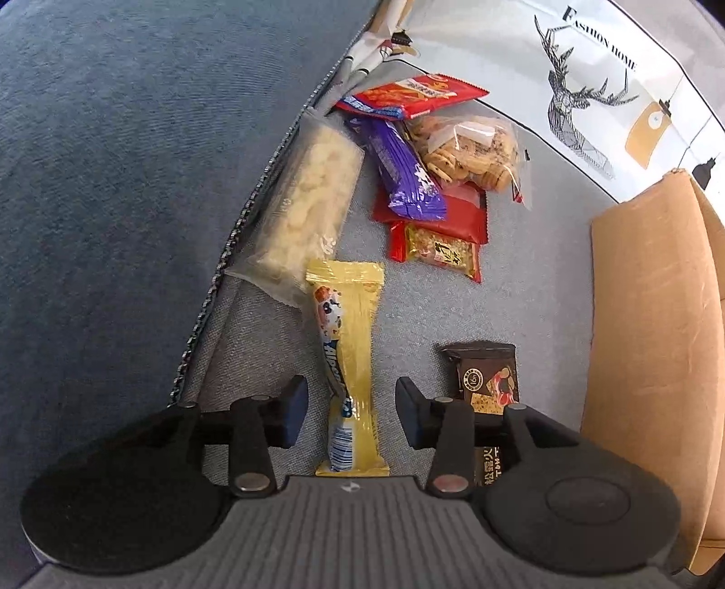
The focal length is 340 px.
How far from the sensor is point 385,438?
178 mm

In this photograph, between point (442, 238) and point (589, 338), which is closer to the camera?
point (442, 238)

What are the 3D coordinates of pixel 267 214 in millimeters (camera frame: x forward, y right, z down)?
(160, -43, -44)

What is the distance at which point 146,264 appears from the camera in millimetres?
78

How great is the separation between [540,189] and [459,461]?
29.2 centimetres

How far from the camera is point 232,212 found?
138 millimetres

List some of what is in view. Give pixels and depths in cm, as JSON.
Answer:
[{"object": "yellow candy bar", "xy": [349, 372], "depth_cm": 14.0}, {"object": "sofa seat", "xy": [521, 295], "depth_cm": 23.0}]

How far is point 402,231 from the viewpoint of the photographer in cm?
20.4

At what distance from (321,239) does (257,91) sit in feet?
0.277

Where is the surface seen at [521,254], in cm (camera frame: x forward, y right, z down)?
(24.1, 13.1, -3.8)

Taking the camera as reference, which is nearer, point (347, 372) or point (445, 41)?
point (347, 372)

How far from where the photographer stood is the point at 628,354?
0.644 feet

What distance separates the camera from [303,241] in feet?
0.537

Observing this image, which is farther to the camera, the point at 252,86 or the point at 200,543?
the point at 252,86

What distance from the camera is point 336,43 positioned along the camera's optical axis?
18.0cm

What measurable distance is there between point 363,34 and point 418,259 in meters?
0.241

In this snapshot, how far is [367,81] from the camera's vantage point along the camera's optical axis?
25.6 cm

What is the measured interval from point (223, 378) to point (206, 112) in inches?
4.88
